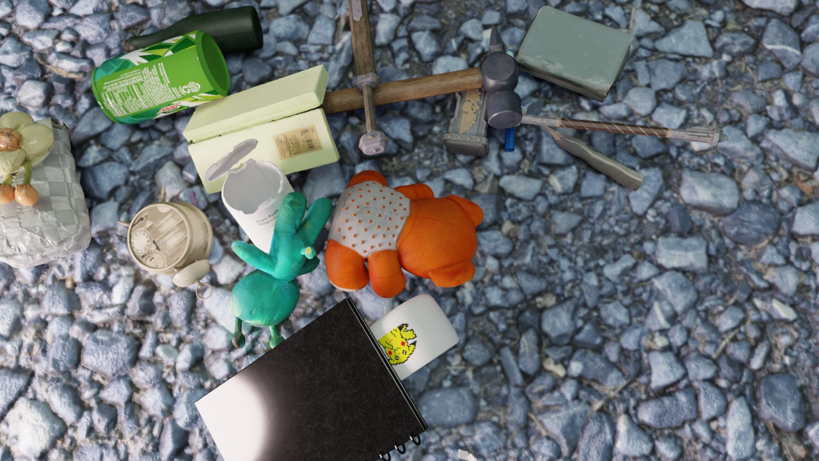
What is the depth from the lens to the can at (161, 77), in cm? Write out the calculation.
Edges: (96, 101), (224, 59)
Actual span across the line of sight ~ 16.7 cm
Span in pixels = sqrt((224 - 96)**2 + (101 - 59)**2) = 135 px
Focal length ~ 590 px
Depth = focal length * actual span / span in pixels = 590 * 16.7 / 135 = 73.0 cm
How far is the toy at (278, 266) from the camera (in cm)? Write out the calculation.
Edges: (305, 198), (270, 347)
Actual span across the line of sight ~ 17.3 cm
Span in pixels = sqrt((305 - 270)**2 + (347 - 198)**2) = 153 px
Depth = focal length * actual span / span in pixels = 590 * 17.3 / 153 = 66.7 cm
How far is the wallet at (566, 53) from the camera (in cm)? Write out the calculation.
Edges: (525, 34), (621, 72)
Actual span across the line of sight ~ 13.3 cm
Span in pixels = sqrt((621 - 525)**2 + (72 - 34)**2) = 103 px
Depth = focal length * actual span / span in pixels = 590 * 13.3 / 103 = 76.2 cm
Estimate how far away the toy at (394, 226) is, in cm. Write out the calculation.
Edges: (328, 236), (476, 236)
Actual span across the line of sight ~ 17.6 cm
Span in pixels = 476 - 328 = 148 px
Depth = focal length * actual span / span in pixels = 590 * 17.6 / 148 = 70.2 cm
